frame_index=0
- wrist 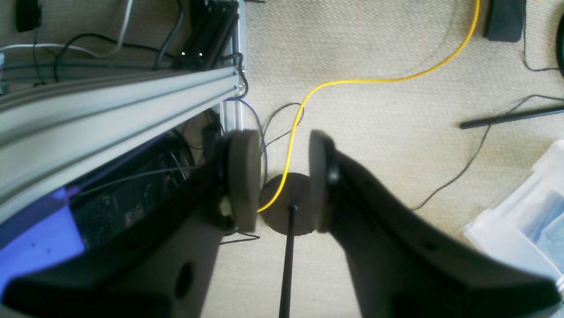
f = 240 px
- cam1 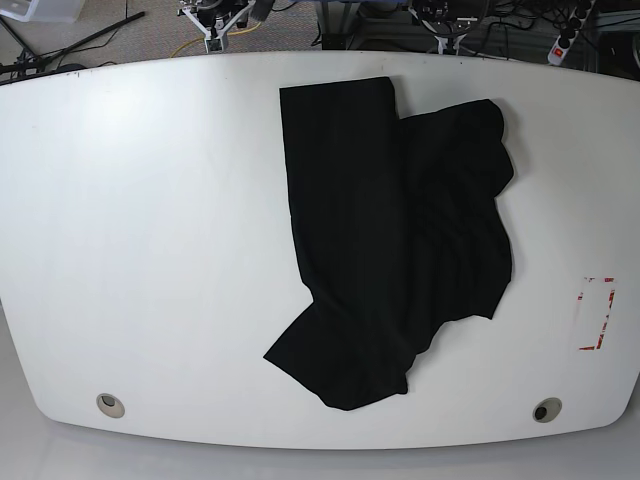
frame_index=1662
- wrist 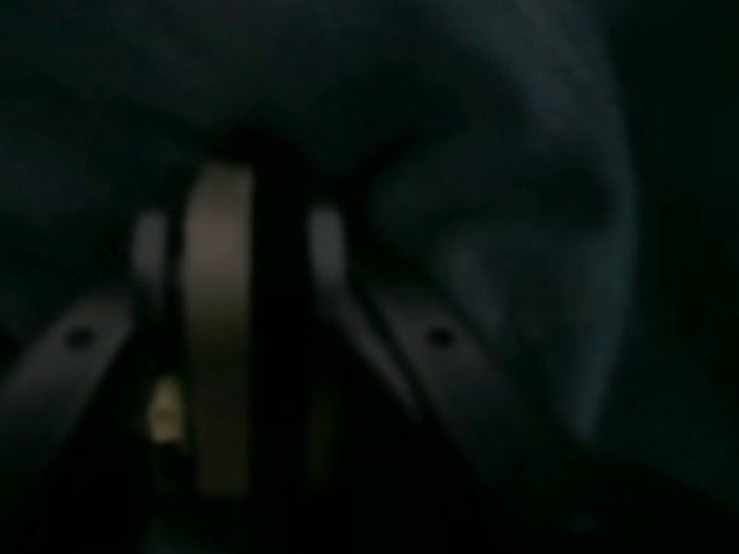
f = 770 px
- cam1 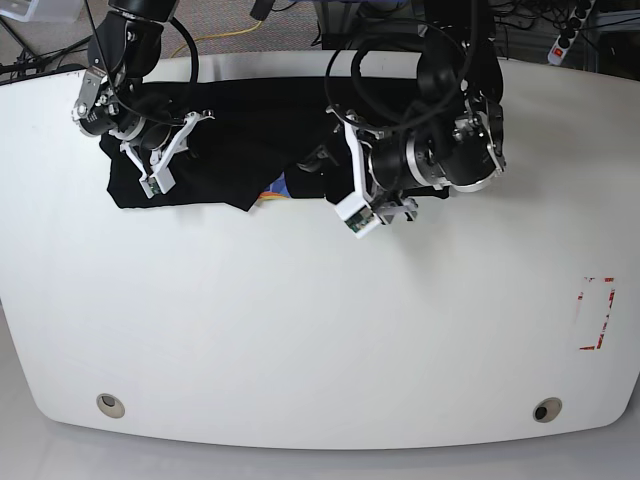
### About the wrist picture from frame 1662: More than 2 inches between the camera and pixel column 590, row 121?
yes

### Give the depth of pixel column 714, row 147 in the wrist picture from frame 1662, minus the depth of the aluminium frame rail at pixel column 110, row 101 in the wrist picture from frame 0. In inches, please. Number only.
-3.8

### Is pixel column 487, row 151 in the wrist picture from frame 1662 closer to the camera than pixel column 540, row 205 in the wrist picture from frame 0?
yes

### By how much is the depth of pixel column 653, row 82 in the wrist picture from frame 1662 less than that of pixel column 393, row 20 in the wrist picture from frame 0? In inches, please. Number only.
18.4

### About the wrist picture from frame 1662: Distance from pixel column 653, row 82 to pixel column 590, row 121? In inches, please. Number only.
0.5

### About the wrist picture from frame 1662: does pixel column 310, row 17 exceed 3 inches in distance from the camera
yes

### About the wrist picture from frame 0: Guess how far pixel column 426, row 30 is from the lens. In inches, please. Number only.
23.1

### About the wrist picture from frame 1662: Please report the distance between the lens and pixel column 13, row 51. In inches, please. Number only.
4.4

